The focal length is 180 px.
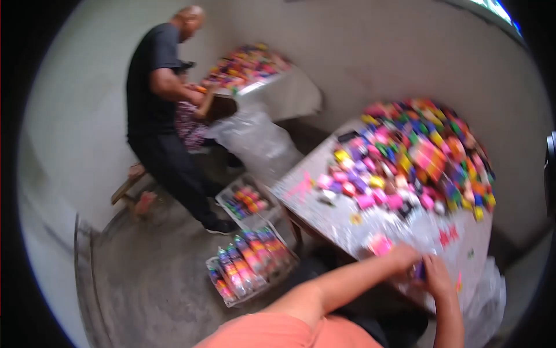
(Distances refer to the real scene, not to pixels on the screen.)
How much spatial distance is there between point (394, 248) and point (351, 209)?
0.215 metres

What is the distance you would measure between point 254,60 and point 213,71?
515 millimetres

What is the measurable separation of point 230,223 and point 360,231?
1084mm

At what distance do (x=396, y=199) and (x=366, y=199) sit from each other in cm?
11.7

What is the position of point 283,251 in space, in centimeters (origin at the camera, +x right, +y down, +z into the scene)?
(-2.9, 42.7, 96.1)

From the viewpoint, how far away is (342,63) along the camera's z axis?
3.735ft

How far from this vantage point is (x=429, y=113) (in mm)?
634

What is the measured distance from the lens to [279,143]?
126.0 cm

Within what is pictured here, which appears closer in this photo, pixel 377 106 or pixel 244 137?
pixel 377 106

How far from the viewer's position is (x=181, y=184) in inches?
38.70

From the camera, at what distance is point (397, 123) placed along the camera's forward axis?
0.734 meters

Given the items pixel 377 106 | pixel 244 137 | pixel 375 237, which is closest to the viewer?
pixel 375 237

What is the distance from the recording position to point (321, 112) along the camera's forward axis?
1410 mm

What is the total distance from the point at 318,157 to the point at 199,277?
3.921ft

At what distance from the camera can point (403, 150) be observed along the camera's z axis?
2.077ft

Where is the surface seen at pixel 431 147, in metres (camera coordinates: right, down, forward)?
(0.574, -0.120, 0.542)

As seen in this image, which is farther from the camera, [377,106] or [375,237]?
[377,106]

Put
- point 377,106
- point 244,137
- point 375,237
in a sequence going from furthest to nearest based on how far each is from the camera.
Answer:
1. point 244,137
2. point 377,106
3. point 375,237

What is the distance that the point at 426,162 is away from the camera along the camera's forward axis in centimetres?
54.1

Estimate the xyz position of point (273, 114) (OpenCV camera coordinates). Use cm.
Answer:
(-11.7, -50.0, 136.7)

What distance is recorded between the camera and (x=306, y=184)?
705 millimetres

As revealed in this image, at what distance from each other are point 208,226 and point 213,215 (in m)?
0.098

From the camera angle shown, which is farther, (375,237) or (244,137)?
(244,137)
